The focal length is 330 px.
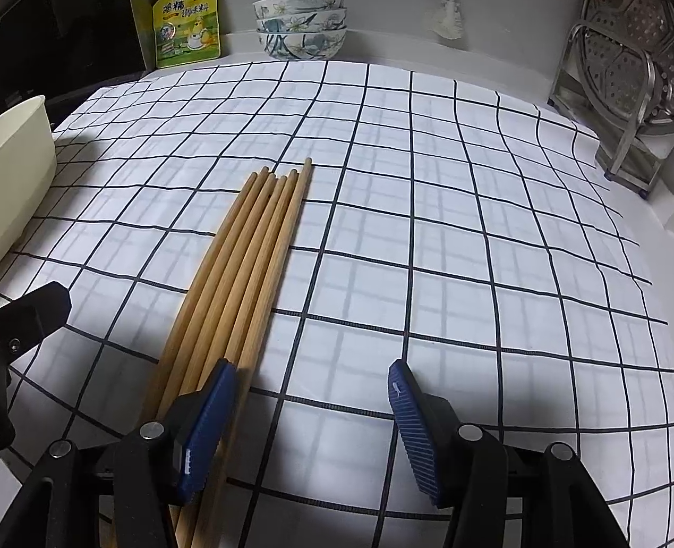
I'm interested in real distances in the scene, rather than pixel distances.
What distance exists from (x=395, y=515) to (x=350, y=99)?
32.5cm

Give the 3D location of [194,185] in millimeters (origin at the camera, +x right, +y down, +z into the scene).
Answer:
(-95, -61, 200)

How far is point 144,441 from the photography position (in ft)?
0.204

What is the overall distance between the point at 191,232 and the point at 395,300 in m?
0.118

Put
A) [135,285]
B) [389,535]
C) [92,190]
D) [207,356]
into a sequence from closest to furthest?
[389,535] < [207,356] < [135,285] < [92,190]

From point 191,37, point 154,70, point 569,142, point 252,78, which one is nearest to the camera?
point 569,142

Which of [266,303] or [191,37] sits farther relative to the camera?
[191,37]

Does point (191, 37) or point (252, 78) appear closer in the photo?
point (252, 78)

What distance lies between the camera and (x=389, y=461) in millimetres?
107

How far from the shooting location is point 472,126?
0.276 m

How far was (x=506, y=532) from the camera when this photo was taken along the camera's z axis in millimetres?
85

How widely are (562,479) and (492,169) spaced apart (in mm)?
230

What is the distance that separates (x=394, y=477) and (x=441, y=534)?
0.031 m

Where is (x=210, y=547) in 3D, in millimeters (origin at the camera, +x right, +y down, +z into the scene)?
(-43, 97, 79)

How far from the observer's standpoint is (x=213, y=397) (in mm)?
88

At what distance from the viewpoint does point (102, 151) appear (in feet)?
0.789

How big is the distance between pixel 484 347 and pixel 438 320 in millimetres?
26

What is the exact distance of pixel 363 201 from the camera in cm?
19.4

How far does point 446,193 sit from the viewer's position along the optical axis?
205 millimetres

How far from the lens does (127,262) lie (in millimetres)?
158

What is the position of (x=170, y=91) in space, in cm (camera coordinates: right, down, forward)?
(-19.3, -22.3, 30.9)

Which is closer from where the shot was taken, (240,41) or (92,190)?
(92,190)

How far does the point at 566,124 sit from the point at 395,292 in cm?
29.5
